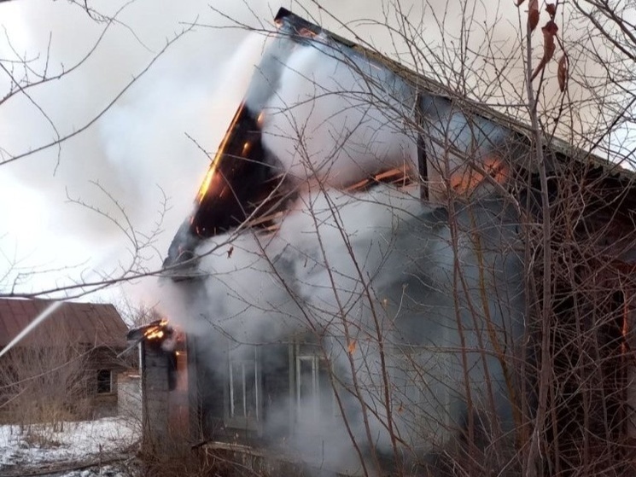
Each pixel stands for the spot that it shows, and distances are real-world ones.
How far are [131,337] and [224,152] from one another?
4.71 meters

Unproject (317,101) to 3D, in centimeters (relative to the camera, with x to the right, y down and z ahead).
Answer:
(-1, -168, 778)

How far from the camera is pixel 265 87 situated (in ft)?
29.1

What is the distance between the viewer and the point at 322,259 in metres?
7.79

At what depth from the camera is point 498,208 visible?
5390 millimetres

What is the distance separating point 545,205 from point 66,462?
1368cm

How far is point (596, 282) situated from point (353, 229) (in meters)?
3.33

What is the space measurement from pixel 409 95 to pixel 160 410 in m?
8.60

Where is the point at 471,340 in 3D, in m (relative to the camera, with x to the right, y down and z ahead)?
(1.43, 0.95, 5.89)

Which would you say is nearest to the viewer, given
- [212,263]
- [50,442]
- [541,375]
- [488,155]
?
[541,375]

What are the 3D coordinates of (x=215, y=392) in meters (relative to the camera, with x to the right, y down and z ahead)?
(-1.72, 2.60, 10.67)

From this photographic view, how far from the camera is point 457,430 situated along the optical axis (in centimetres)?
467

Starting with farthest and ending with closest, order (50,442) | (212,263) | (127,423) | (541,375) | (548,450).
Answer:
(50,442) → (127,423) → (212,263) → (548,450) → (541,375)

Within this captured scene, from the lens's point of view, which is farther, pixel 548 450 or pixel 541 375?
pixel 548 450

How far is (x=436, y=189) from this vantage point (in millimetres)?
4519

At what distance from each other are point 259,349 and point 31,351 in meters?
14.8

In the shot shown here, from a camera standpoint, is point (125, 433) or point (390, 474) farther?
point (125, 433)

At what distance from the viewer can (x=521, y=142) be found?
4.41 meters

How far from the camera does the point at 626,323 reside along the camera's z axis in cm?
554

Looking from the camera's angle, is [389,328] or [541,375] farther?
[389,328]

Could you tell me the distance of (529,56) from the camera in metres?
2.48

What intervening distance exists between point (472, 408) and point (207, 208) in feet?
23.9

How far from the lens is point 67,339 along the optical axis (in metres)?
22.0
